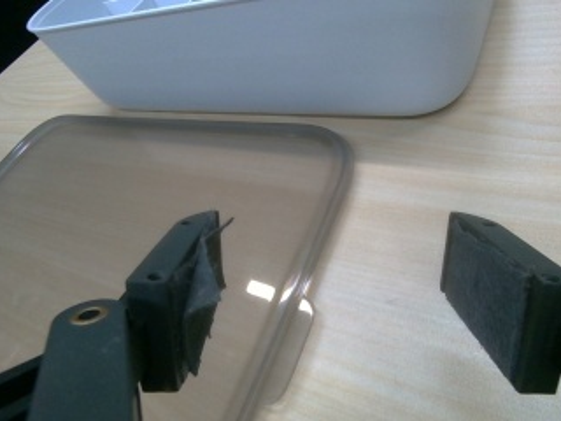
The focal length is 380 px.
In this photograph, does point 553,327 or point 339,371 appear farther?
point 339,371

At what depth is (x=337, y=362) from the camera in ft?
0.49

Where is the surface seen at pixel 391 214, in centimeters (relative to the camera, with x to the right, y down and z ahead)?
(5.3, 0.2, 17.8)

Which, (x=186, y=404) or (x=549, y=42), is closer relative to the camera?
(x=186, y=404)

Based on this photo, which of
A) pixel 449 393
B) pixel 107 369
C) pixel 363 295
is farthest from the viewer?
pixel 363 295

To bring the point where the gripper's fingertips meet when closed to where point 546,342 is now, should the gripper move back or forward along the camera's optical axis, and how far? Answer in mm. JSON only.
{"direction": "back", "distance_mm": 42}

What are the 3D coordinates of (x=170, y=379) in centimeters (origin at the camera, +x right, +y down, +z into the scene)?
(-2.0, 3.1, 7.1)

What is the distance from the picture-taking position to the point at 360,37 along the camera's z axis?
0.17 meters

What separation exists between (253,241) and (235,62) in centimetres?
10.4

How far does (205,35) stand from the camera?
21.2 cm

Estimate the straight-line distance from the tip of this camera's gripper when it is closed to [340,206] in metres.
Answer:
0.08

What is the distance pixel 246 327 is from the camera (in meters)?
0.17

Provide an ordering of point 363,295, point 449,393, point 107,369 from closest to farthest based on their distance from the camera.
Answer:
point 107,369
point 449,393
point 363,295

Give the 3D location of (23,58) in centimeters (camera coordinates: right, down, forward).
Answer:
(-31.3, -18.5, 47.6)

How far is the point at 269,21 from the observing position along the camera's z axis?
0.615 ft

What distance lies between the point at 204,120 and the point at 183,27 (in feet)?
0.23

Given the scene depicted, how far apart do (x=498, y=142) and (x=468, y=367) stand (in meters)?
0.11

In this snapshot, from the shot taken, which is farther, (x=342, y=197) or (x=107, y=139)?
(x=107, y=139)

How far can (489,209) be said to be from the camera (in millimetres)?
163

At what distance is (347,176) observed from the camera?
7.88 inches

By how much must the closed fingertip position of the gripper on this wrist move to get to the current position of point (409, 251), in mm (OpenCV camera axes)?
(43, 12, 53)

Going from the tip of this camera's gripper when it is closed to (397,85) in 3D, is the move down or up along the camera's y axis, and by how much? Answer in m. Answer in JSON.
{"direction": "up", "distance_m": 0.069}

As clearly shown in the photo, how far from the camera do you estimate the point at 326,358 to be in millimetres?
153

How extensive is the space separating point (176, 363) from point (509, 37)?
24.6 centimetres

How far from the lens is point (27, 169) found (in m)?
0.32

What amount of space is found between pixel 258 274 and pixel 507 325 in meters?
0.12

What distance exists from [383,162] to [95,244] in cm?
17.8
